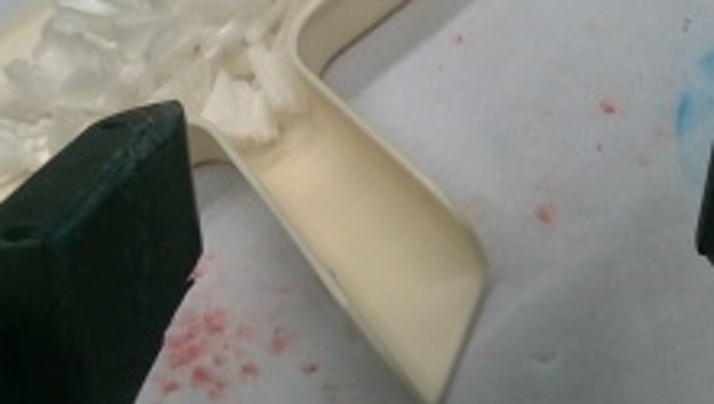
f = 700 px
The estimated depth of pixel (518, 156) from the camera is 0.152 m.
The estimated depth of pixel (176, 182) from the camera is 0.098 m.
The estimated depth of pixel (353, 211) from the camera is 0.158 m.
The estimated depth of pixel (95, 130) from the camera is 0.097 m.
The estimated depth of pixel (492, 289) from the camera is 0.139 m.
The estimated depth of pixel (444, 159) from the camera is 0.157 m.
